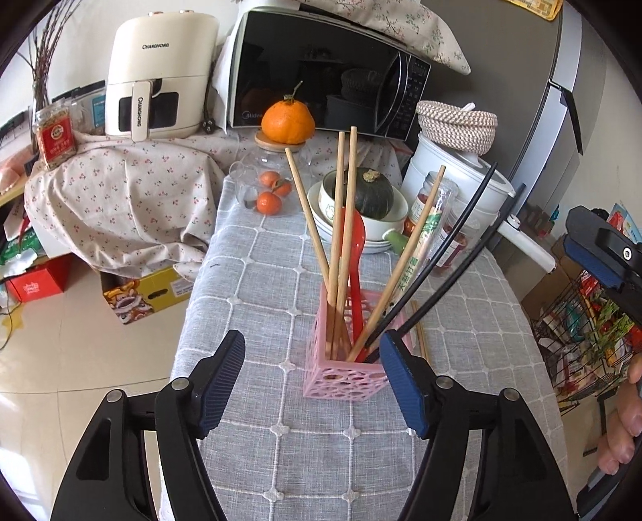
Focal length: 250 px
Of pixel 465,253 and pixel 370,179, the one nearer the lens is pixel 370,179.
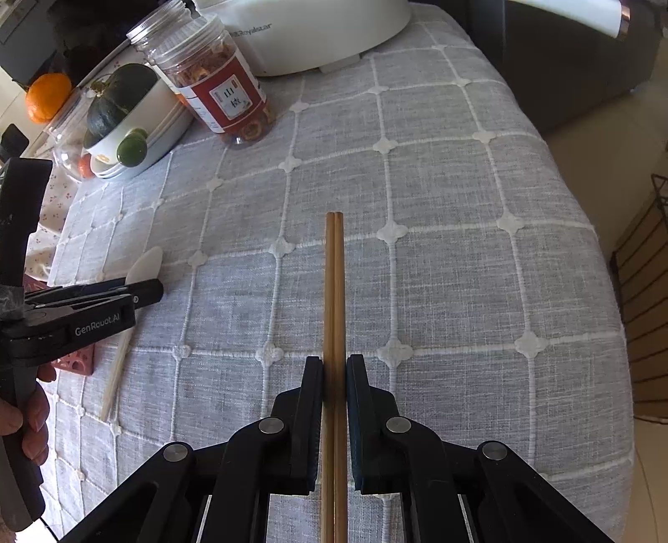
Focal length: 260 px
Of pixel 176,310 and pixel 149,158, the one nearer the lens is pixel 176,310.
